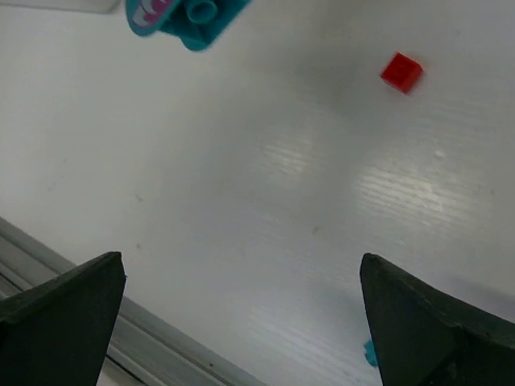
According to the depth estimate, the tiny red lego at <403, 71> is 22.9 cm from the camera.
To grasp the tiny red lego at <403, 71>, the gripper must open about 1.8 cm.
